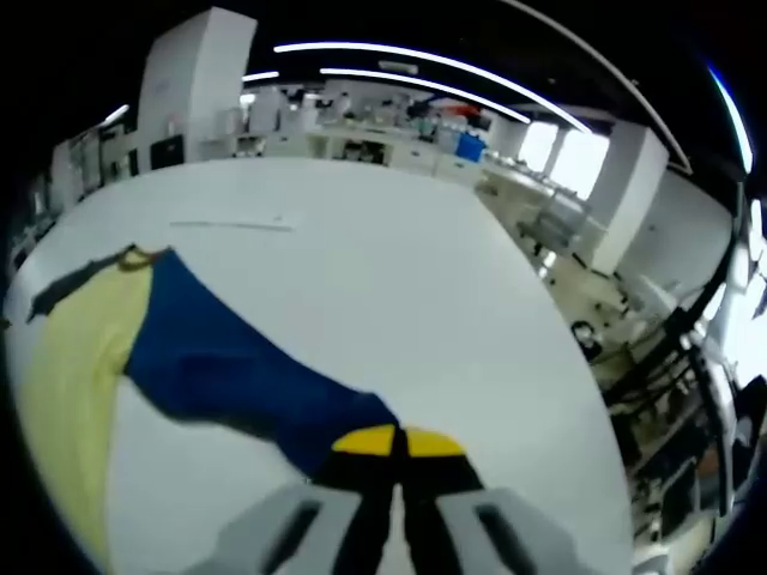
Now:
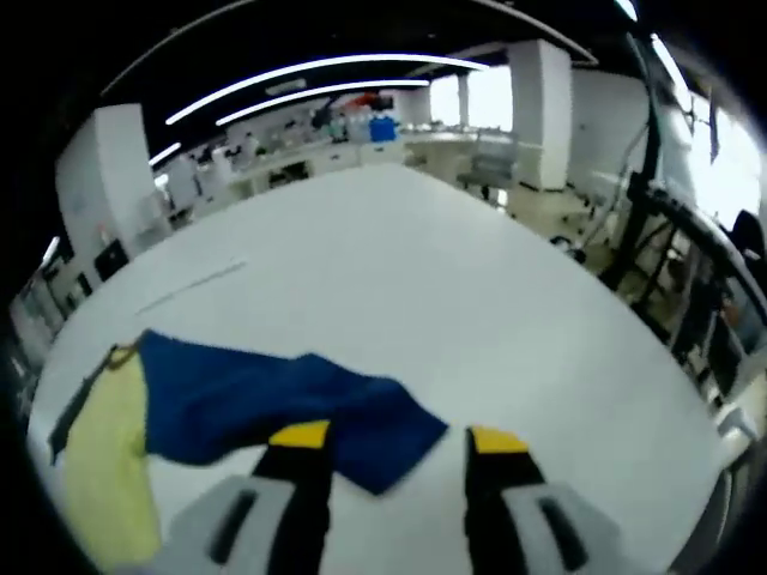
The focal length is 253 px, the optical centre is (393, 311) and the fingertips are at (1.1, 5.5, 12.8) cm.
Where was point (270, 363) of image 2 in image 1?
[273, 354]
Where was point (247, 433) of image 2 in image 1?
[228, 413]
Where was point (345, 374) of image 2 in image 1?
[336, 390]
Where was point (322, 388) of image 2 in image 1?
[312, 403]
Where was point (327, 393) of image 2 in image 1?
[313, 408]
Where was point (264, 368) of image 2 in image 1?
[265, 355]
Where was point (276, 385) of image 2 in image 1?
[273, 381]
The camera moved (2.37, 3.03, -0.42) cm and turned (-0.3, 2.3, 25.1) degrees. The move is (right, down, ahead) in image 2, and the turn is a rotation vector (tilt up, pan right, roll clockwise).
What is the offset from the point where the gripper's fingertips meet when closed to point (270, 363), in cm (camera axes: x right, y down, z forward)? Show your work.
Same point in image 1: (273, 354)
Lens distortion: small
Corrected for the turn = (273, 354) rotated by (0.3, -2.3, -25.1) degrees = (291, 403)
Disparity in y = 403 - 363 = 40 px
Pixels from centre = 403 - 311 = 92 px
Depth = (focal length · move down - pixels from centre · move ahead) / disparity = (253 · 3.03 - 92 · (-0.42)) / 40 = (766.59 - (-38.64)) / 40 = 805.23 / 40 = 20.1 cm
Right of the camera ≈ -10.9 cm
Down from the camera ≈ 4.6 cm
From the fingertips = (right, down, depth) - fingertips = (-10.9, 4.6, 20.1) - (1.1, 5.5, 12.8) = (-12.0, -0.9, 7.3) cm
Would the fingertips close on that exact spot? no
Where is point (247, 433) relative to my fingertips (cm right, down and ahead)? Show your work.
Same point in image 1: (228, 413)
Lens distortion: too large to triangulate
Estimated depth ≈ 14.8 cm
Right of the camera ≈ -10.8 cm
Down from the camera ≈ 9.0 cm
From the fingertips = (right, down, depth) - fingertips = (-10.8, 9.0, 14.8) - (1.1, 5.5, 12.8) = (-11.9, 3.5, 2.0) cm
Would the fingertips close on that exact spot? no
